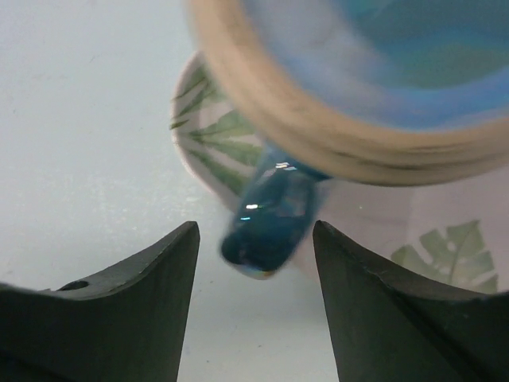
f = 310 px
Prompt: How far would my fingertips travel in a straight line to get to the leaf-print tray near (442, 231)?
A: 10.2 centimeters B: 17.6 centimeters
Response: A

